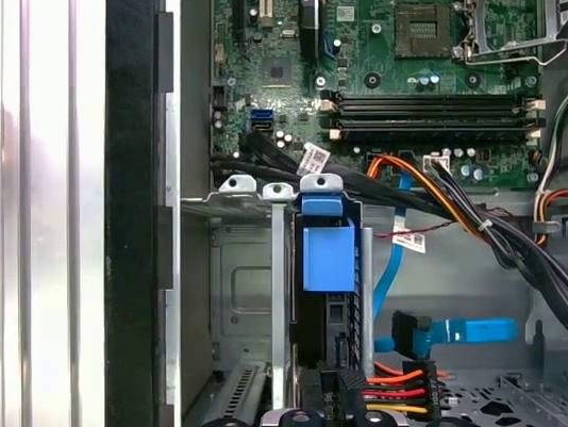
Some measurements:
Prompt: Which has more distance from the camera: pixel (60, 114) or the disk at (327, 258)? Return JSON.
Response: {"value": "pixel (60, 114)"}

